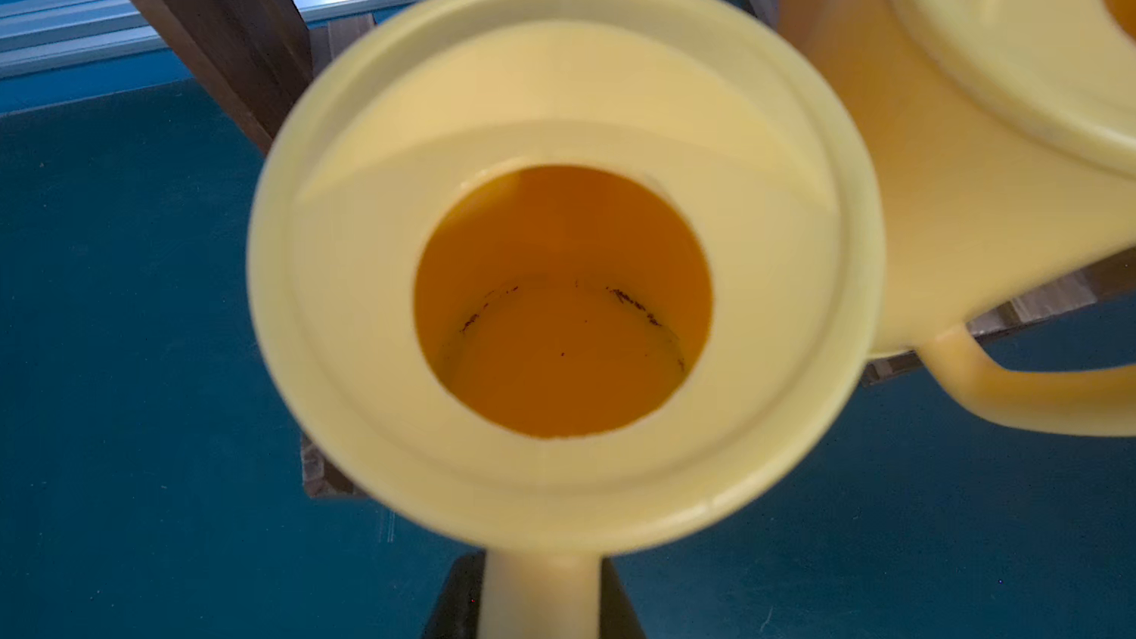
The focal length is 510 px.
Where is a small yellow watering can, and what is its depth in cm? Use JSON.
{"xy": [640, 182], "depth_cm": 7.0}
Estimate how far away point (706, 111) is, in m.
0.070
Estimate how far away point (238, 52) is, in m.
0.170
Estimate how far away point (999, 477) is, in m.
0.306
